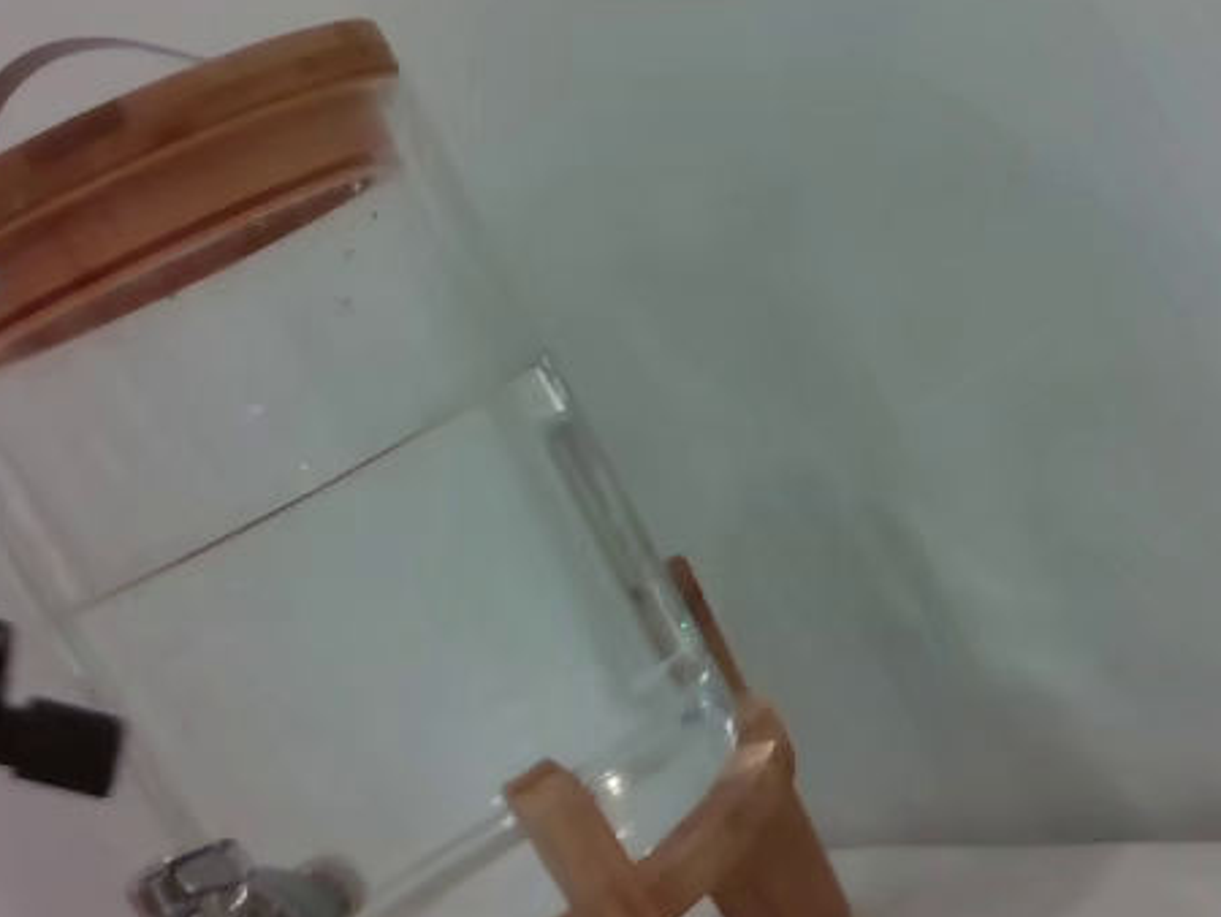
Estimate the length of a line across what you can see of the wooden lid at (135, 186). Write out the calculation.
True span ≈ 4.3 cm
Endpoints: (98, 106), (181, 285)
Span in the image = √((181 - 98)² + (285 - 106)²) = 197 px
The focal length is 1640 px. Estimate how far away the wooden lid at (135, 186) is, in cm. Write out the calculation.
Depth = focal length × true span / span in the image = 1640 × 4.3 / 197 = 35.8 cm
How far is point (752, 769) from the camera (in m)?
0.449
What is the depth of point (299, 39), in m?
0.391
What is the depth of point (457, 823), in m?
0.411
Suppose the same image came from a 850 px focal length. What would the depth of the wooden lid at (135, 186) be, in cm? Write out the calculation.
Depth = focal length × true span / span in the image = 850 × 4.3 / 197 = 18.6 cm
